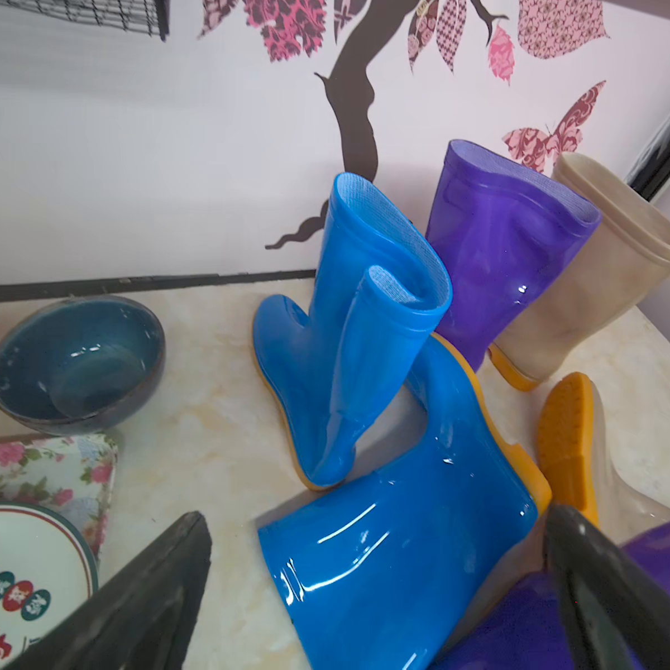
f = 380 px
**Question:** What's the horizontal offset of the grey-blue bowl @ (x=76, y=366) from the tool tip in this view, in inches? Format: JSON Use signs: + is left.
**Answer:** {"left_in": 12.3}

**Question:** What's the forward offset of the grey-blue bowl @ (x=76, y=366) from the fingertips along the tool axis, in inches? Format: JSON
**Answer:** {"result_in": 10.6}

